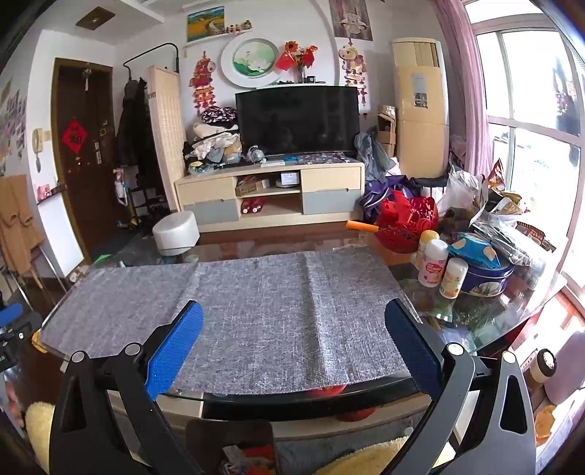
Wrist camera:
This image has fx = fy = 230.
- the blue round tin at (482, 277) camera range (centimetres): 36.6
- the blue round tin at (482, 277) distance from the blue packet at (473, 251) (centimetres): 7.2
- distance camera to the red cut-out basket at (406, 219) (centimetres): 56.6
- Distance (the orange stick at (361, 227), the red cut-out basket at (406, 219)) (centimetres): 13.1
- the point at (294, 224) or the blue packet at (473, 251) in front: blue packet at (473, 251)
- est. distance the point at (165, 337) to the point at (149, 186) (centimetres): 233.1
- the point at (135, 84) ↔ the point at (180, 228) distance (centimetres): 171.0
